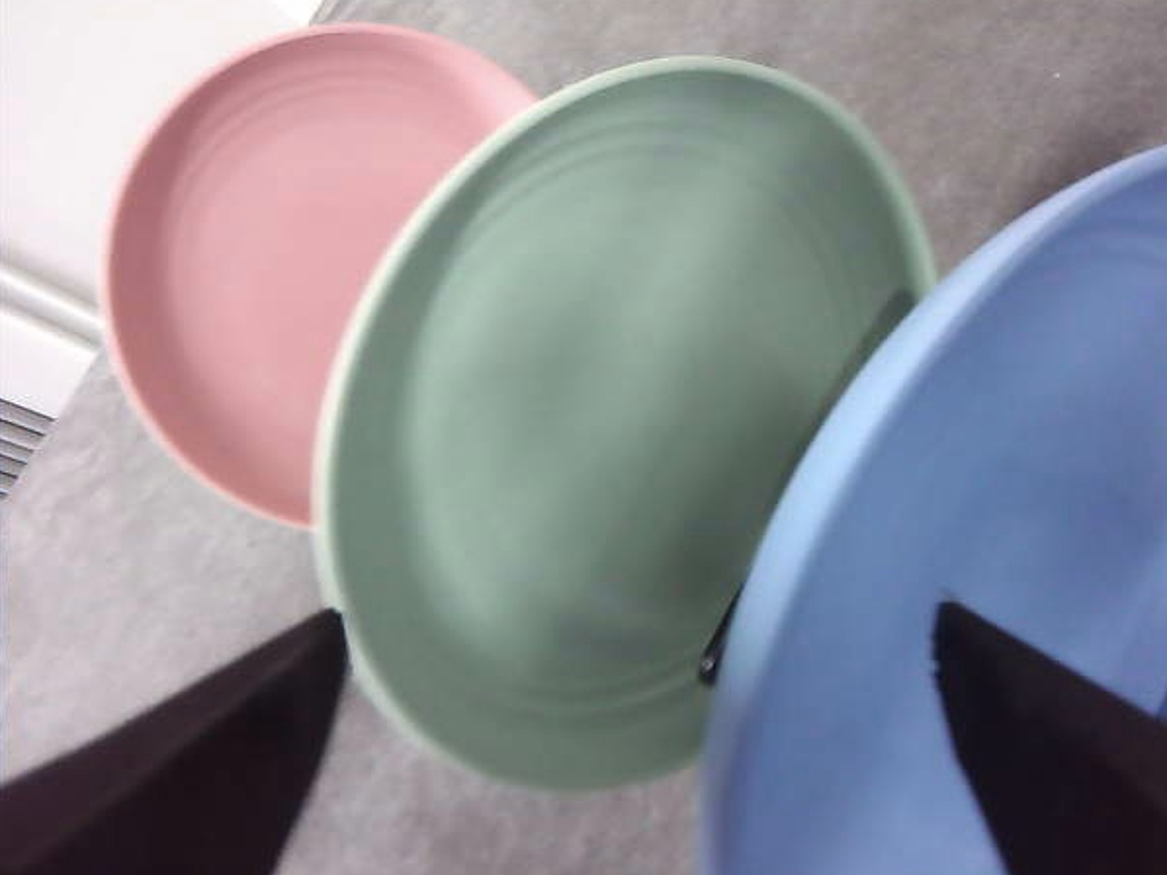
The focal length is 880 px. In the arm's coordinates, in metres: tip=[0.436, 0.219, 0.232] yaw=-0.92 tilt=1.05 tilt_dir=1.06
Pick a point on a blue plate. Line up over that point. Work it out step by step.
Blue plate: pixel (1035, 483)
Going straight down, the gripper lands at: (1010, 811)
Error right in the picture ≈ 0.045 m
Error up in the picture ≈ 0.040 m
Picture right, in the arm's axes = (cos(yaw), sin(yaw)) = (cos(-0.92), sin(-0.92)) = (0.606, -0.796)
Picture up, in the arm's axes = (-sin(yaw), cos(yaw)) = (0.796, 0.606)
Move = error right · picture right + error up · picture up = 0.045 · (0.606, -0.796) + 0.040 · (0.796, 0.606) = (0.059, -0.012) m
Goal = tip + move = (0.436, 0.219) + (0.059, -0.012) = (0.495, 0.207) m
Length of the move = √(0.059² + (-0.012)²) = 0.060 m
Lined up before the move (within 0.02 m)? 0.060 ≥ 0.02, so no
